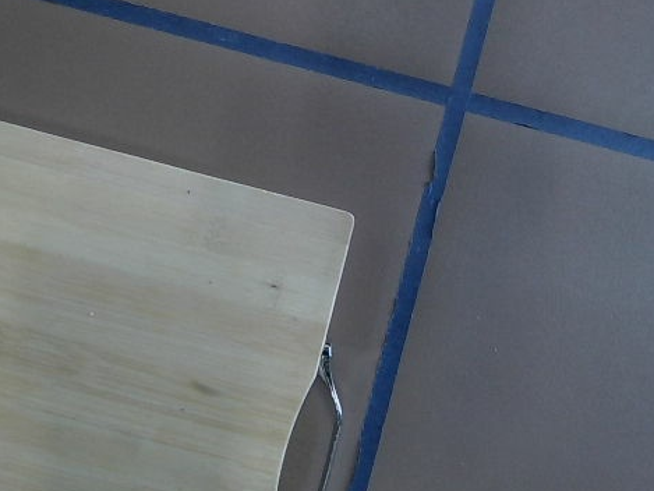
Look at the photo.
How long would a straight line from the metal handle at x=339, y=420 to pixel x=105, y=469 be? Measure in centimetres.
Somewhere around 11.5cm.

Quick one: depth of pixel x=393, y=102? Measure in centimetres.
32.8cm, roughly.

Can you tell if pixel x=435, y=304 is more than 15cm away from the camera? Reply YES or NO.
YES

20cm — is the metal handle at x=339, y=420 closer than that to the camera? Reply YES or NO.
NO

